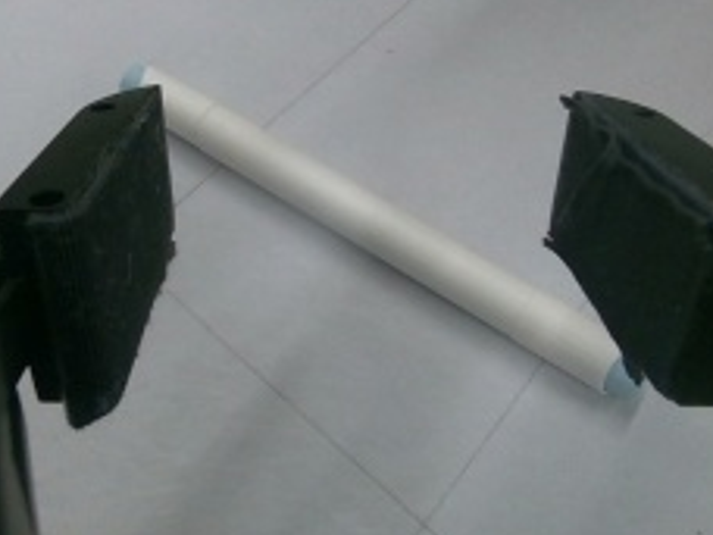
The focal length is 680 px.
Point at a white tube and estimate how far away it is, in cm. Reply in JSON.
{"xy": [545, 326], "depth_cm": 14.6}
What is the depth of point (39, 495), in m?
0.138
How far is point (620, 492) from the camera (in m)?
0.137
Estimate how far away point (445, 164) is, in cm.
17.8
